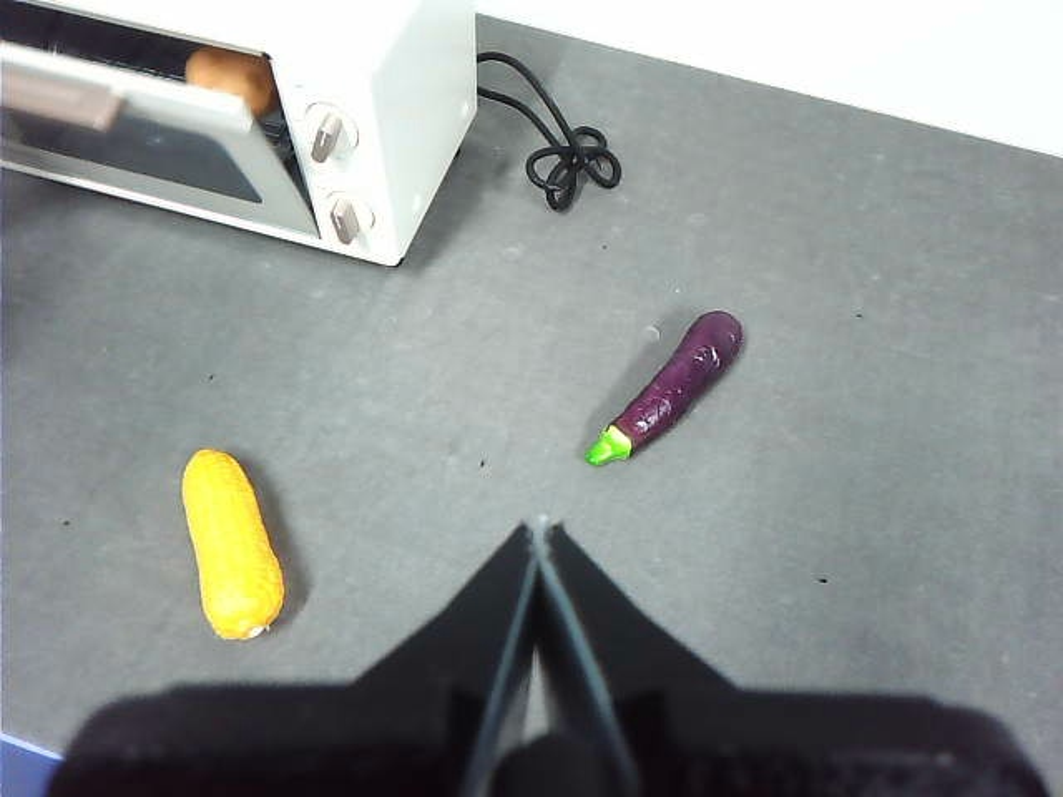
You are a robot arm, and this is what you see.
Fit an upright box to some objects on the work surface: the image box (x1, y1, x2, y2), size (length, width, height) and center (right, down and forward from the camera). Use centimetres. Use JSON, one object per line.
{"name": "purple eggplant", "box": [586, 310, 742, 465], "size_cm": [15.4, 3.9, 4.1], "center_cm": [10.3, -0.1, 55.4]}

